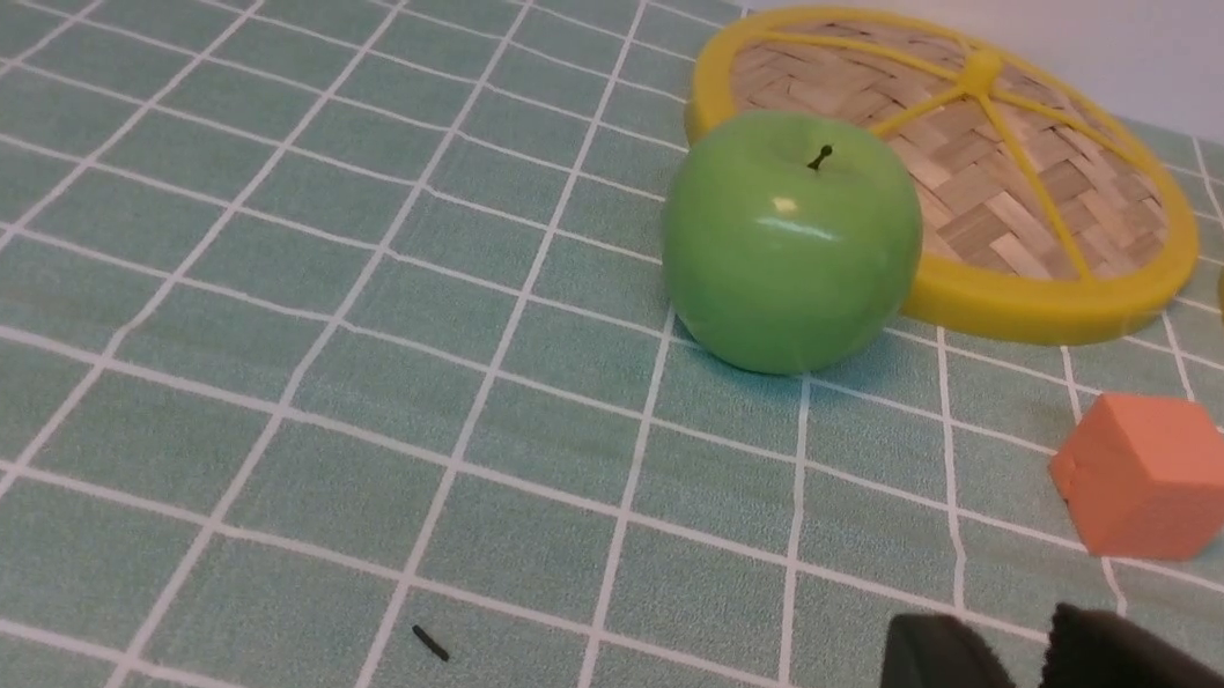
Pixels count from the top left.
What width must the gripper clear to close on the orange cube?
1.9 inches

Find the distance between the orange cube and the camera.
I'd say 11.5 inches.

